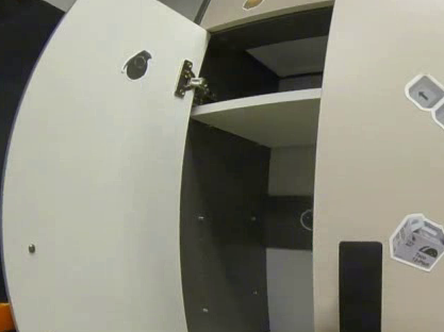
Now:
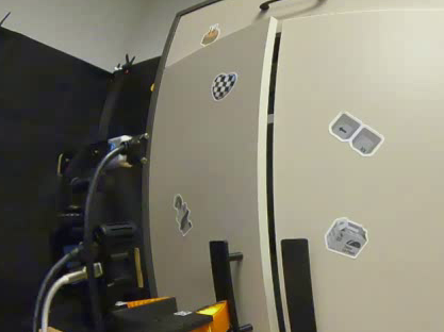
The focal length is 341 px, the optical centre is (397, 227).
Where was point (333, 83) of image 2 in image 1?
[406, 55]
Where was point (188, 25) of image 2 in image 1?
out of view
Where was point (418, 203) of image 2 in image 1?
out of view
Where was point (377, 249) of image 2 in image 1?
out of view
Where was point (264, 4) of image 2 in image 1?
out of view
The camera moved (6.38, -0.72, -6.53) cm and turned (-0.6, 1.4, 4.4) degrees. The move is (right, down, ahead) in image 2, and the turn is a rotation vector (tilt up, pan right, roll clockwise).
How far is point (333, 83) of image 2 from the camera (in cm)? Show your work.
Match in image 1: (406, 55)
Lens distortion: too large to triangulate
Depth by eye ~ 37.5 cm
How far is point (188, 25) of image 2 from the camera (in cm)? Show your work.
Match in image 1: out of view, so can't triangulate
Depth by eye ~ 42.7 cm
